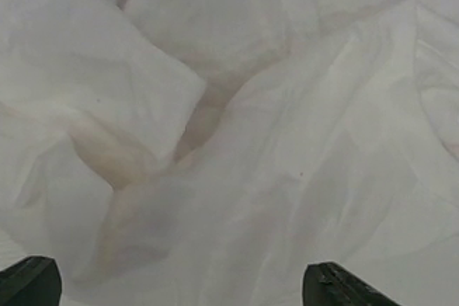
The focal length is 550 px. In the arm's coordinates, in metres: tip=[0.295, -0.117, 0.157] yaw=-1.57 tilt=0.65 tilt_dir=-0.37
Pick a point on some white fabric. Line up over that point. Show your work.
White fabric: pixel (207, 125)
Where the gripper would land: (132, 194)
Gap right in the picture: about 0.038 m
Gap up in the picture: about 0.024 m
Picture right, in the arm's axes = (cos(yaw), sin(yaw)) = (cos(-1.57), sin(-1.57)) = (0.001, -1.000)
Picture up, in the arm's axes = (-sin(yaw), cos(yaw)) = (1.000, 0.001)
Move = gap right * picture right + gap up * picture up = 0.038 * (0.001, -1.000) + 0.024 * (1.000, 0.001) = (0.024, -0.038) m
Goal = tip + move = (0.295, -0.117) + (0.024, -0.038) = (0.319, -0.155) m
Distance to move = sqrt(0.024^2 + (-0.038)^2) = 0.045 m
Lined up before the move (within 0.02 m)? 0.045 >= 0.02, so no
